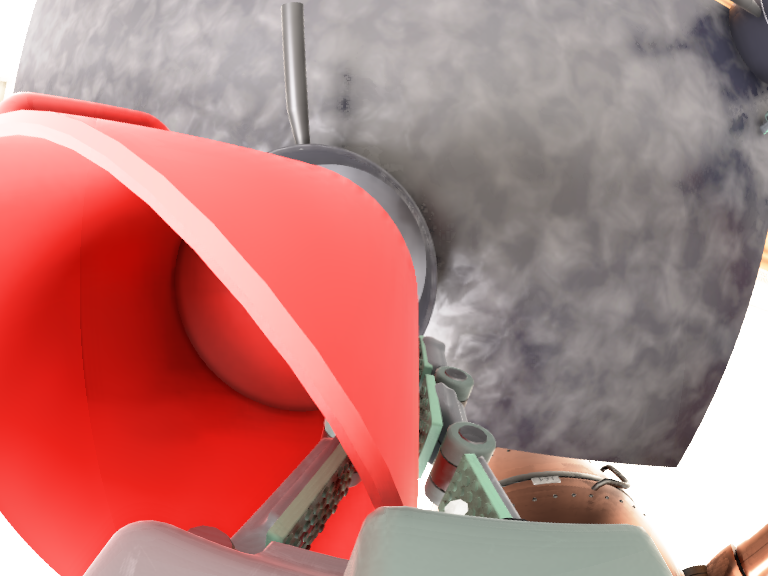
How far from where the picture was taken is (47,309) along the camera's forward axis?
4.67 inches

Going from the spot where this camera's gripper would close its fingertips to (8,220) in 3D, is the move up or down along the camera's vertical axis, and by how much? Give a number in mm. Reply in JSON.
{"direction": "up", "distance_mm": 58}

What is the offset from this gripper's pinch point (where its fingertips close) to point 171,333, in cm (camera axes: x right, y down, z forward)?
(-14.1, -0.9, 4.6)

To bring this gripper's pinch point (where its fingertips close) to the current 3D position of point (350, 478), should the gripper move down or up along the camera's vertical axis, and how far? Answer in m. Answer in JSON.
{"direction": "down", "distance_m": 0.018}

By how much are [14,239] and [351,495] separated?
154 millimetres

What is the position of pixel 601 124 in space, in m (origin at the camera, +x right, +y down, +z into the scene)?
(0.246, -0.185, 0.365)

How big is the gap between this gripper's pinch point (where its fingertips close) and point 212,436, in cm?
11.7

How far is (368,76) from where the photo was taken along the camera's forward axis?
1.297 ft

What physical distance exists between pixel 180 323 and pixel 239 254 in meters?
0.220

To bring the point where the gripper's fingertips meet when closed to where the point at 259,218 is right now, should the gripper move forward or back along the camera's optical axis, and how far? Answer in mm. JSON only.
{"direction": "back", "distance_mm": 117}

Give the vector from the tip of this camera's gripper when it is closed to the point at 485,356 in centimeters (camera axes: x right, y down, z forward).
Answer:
(11.2, 4.5, 28.2)

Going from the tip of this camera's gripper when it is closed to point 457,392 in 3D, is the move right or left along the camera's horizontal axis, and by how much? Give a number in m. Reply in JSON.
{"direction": "right", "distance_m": 0.018}

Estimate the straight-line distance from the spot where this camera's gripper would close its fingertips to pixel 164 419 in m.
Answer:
0.132

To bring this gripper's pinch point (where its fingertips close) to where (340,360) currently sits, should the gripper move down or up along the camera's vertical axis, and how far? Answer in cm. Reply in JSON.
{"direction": "up", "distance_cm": 2.9}

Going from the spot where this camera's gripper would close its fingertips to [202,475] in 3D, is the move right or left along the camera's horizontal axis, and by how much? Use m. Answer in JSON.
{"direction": "left", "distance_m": 0.100}

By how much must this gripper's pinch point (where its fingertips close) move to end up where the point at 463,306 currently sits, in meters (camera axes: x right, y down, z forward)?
(0.082, -0.016, 0.272)

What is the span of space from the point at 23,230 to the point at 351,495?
0.502 feet

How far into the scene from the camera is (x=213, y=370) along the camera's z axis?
0.766ft

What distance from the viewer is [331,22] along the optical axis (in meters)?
0.385

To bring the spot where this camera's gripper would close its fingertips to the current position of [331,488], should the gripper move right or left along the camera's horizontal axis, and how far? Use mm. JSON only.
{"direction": "left", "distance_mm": 22}
